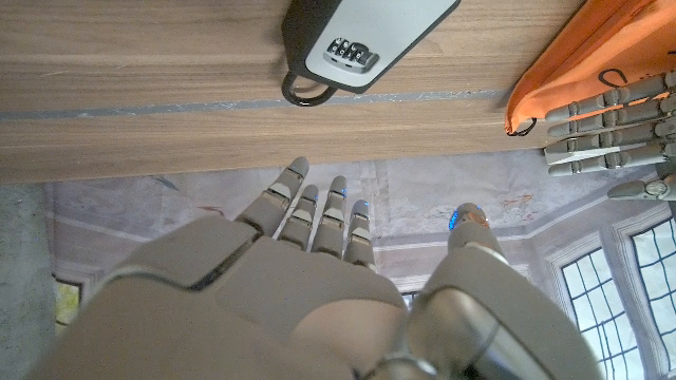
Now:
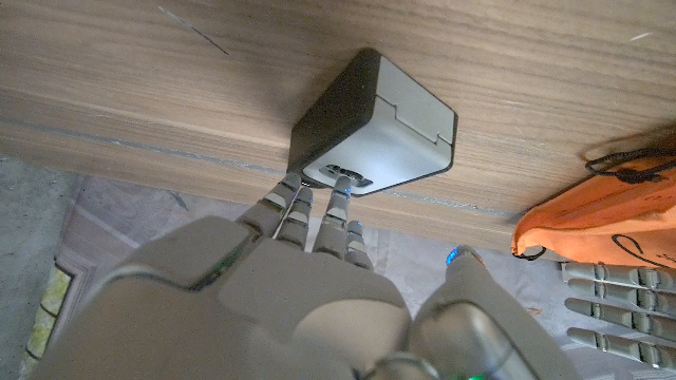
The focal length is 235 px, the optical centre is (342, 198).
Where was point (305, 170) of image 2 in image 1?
[307, 62]
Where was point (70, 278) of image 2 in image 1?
[78, 287]
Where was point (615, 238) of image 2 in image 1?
[601, 75]
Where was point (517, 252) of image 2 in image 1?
[511, 131]
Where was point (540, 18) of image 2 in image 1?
out of view
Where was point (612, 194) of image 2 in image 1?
[599, 26]
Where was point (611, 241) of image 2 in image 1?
[597, 81]
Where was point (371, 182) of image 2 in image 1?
[377, 57]
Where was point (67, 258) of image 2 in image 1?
[67, 270]
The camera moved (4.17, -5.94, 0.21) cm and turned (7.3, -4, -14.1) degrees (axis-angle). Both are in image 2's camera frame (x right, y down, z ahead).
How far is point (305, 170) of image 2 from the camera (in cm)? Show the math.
Same point in image 1: (307, 62)
Lens distortion: small, but non-square pixels can throw off triangulation
Depth by eye ≈ 20.3 cm
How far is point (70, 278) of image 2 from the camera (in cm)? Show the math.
Same point in image 1: (78, 287)
Lens distortion: small, but non-square pixels can throw off triangulation
Depth by eye ≈ 51.7 cm
